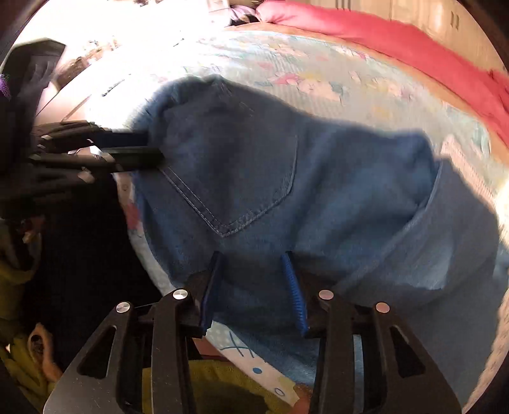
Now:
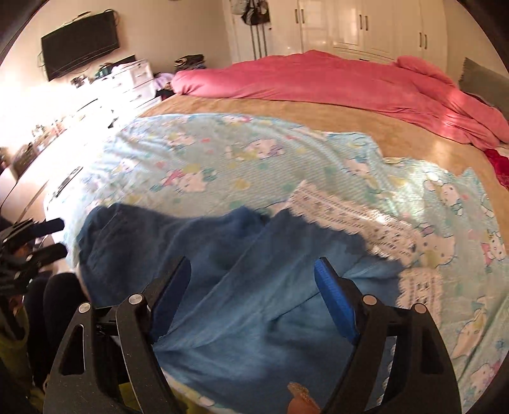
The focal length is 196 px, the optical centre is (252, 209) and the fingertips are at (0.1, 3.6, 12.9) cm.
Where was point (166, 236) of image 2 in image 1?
[307, 134]
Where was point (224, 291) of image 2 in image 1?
[420, 233]
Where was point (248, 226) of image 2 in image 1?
[417, 157]
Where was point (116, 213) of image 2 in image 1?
[216, 84]
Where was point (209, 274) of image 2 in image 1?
[396, 204]
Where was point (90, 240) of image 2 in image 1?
[163, 121]
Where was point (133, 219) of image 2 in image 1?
[243, 99]
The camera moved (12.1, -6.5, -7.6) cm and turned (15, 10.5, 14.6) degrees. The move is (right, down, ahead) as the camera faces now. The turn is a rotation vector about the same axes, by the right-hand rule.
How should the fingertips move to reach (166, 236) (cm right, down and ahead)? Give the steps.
Same point in image 1: (307, 134)
Lens distortion: too large to triangulate
Depth by eye ≈ 25.0 cm
Right of the camera ≈ -11.8 cm
Down from the camera ≈ 3.7 cm
From the fingertips = (right, down, depth) − fingertips = (-11.8, 3.7, 25.0) − (0.1, 3.6, 12.9) = (-11.9, 0.1, 12.1) cm
Between the fingers? no
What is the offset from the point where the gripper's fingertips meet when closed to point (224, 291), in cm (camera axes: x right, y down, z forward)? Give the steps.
Same point in image 1: (420, 233)
Lens distortion: too large to triangulate
Depth by eye ≈ 18.9 cm
Right of the camera ≈ -2.9 cm
Down from the camera ≈ 8.5 cm
From the fingertips = (right, down, depth) − fingertips = (-2.9, 8.5, 18.9) − (0.1, 3.6, 12.9) = (-3.0, 4.9, 6.0) cm
Between the fingers? no
